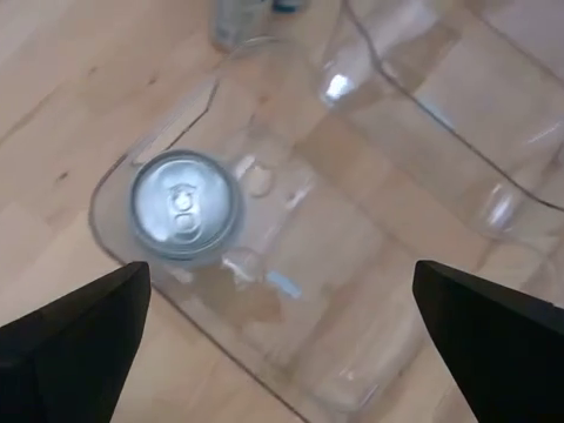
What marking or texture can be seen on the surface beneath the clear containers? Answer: It has a wood-like grain with small dark knots.
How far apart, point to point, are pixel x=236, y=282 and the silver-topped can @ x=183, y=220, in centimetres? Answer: 13.6 centimeters
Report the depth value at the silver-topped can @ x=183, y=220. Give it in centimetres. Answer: 19.1 centimeters
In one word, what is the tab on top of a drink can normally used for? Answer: Opening
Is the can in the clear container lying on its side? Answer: No, it is upright.
